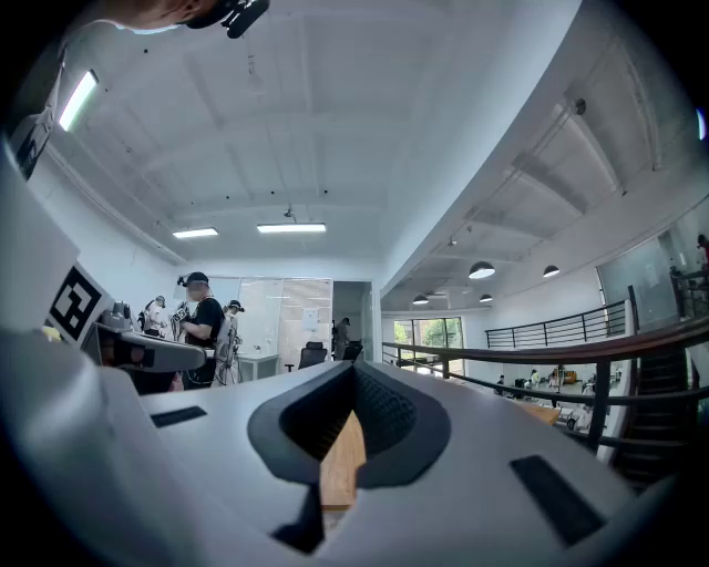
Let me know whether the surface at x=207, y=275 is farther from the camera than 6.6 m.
no
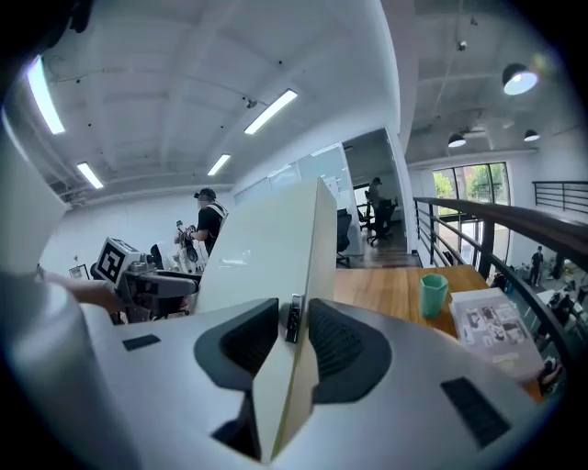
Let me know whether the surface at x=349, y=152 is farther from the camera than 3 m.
yes
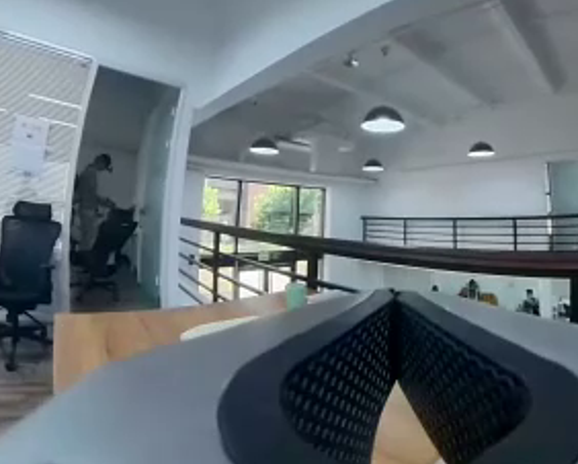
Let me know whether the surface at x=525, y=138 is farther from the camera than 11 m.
no
